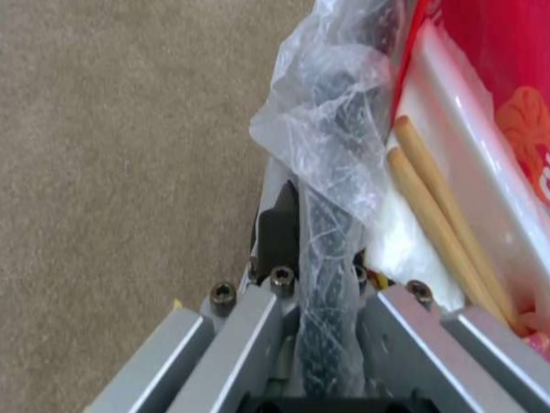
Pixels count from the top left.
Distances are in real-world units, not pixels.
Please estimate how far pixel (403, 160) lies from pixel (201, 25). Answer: 428 millimeters
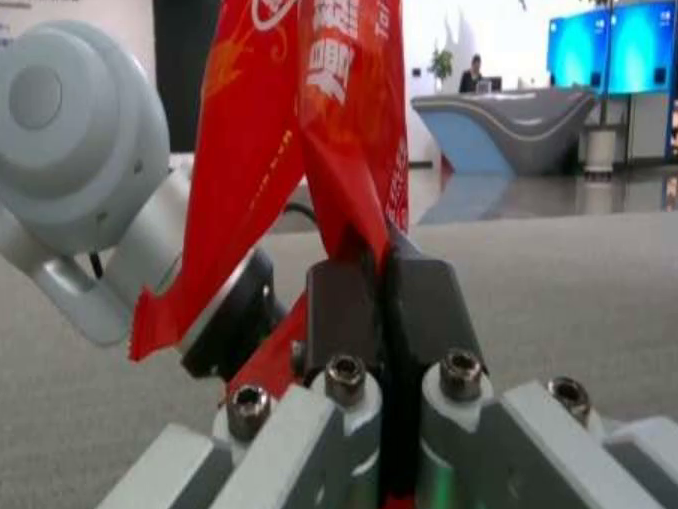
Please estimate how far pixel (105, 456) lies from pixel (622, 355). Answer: 1283 millimeters
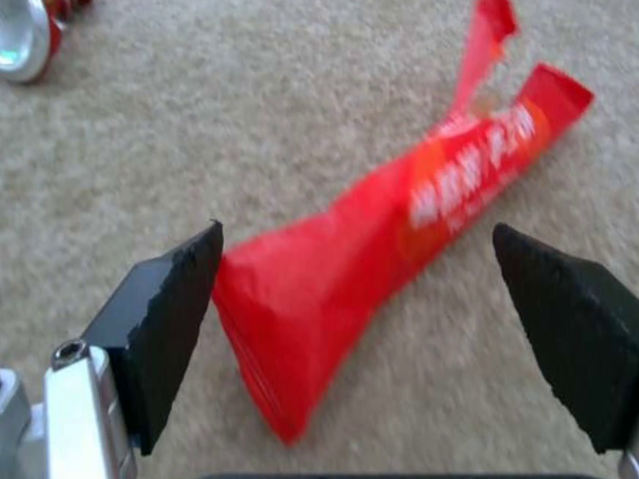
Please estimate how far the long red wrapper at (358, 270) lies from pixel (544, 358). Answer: 64 millimeters
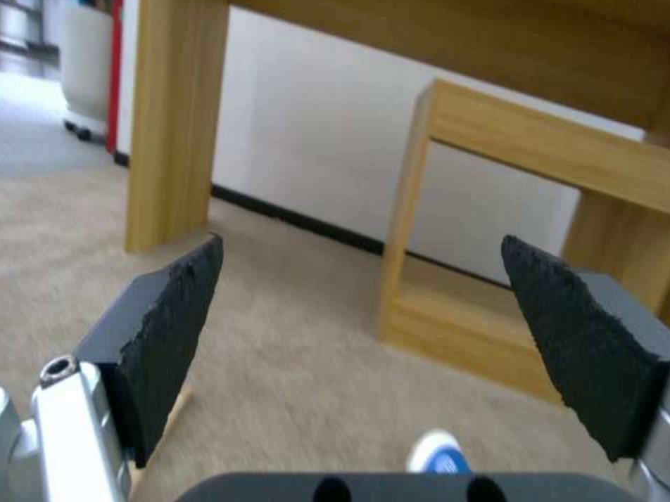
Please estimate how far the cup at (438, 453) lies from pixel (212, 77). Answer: 1060 millimeters
